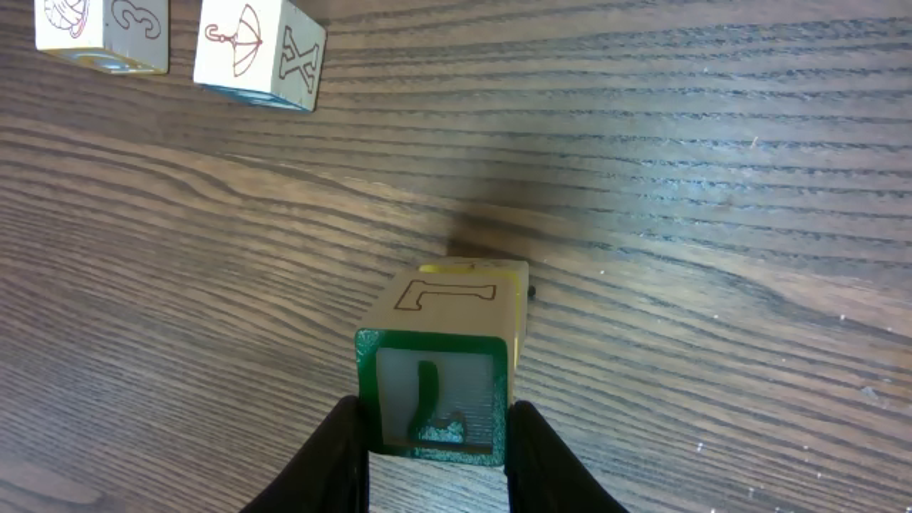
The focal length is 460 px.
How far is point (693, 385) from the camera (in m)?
0.149
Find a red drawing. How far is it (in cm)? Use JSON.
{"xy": [299, 61], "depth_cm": 15.7}
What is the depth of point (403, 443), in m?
0.090
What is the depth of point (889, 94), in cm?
13.2
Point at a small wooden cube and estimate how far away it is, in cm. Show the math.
Pixel: (442, 329)
Endpoints: (357, 349), (514, 364)
Span in pixels = √((514 − 357)² + (364 − 349)²) = 158 px
Physical span ≈ 3.0 cm
Depth = focal length × physical span / span in pixels = 460 × 3.0 / 158 = 8.7 cm
